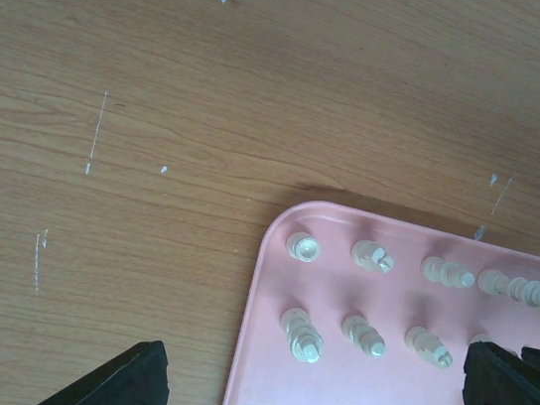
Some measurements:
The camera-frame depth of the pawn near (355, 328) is 23 cm.
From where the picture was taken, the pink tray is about 25 cm away.
